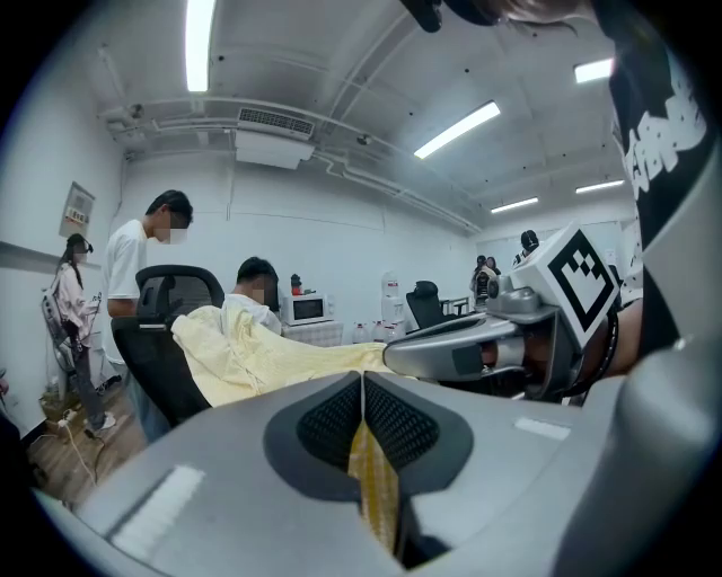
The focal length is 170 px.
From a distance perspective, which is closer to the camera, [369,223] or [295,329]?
[295,329]

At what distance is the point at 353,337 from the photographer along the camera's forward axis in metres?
2.529

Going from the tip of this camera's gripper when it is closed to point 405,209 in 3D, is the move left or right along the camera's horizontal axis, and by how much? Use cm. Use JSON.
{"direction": "right", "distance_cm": 99.6}

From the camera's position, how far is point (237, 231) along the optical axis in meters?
1.930

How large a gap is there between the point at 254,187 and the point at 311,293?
185.2cm

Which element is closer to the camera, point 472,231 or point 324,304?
point 324,304

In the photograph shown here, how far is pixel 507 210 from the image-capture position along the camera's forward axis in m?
3.994

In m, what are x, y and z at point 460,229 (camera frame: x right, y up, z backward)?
(3.209, 1.878, -4.822)

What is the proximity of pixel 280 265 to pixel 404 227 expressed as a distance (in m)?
2.598

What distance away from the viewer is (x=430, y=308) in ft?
5.542

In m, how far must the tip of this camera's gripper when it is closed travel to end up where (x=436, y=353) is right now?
0.048

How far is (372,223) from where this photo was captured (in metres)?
3.057

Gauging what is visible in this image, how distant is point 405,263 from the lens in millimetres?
3444

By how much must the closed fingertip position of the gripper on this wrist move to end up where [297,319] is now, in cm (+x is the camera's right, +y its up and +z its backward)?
(-54.6, -21.7, -128.3)

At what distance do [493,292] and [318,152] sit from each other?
8.682 ft

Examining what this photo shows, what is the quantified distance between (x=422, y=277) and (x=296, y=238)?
2.735 meters

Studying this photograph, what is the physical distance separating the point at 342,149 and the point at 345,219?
43.37 inches

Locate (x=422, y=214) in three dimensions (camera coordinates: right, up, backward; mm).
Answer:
(1508, 1783, -3810)

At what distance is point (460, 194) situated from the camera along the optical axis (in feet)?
12.754

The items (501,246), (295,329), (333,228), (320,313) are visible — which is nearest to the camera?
(295,329)

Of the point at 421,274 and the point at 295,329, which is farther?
the point at 421,274

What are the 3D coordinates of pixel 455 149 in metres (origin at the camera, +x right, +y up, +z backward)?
(1.884, 2.762, -2.563)

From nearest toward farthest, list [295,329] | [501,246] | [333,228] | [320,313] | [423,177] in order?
[295,329] → [320,313] → [333,228] → [423,177] → [501,246]

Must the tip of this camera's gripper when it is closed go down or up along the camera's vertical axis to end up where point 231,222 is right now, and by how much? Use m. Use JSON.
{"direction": "up", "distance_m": 0.932}

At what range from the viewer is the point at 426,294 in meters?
1.676

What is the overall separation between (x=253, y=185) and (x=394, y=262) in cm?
273.3

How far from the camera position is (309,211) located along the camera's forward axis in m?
2.452
